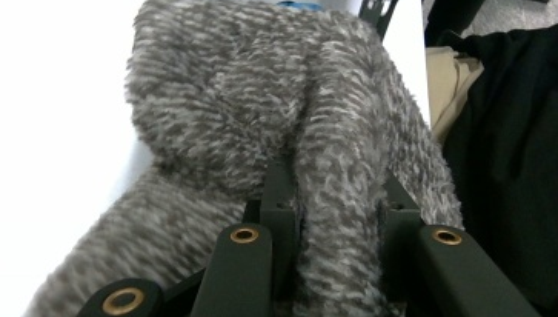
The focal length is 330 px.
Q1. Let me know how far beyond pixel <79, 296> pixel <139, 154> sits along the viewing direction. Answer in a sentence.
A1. Relative to the camera, pixel <139, 154> is deeper than pixel <79, 296> by 0.091 metres.

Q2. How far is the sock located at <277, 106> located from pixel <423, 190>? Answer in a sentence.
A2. The distance of the sock located at <277, 106> from pixel <423, 190> is about 0.051 metres.

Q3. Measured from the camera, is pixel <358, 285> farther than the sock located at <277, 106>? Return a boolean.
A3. False

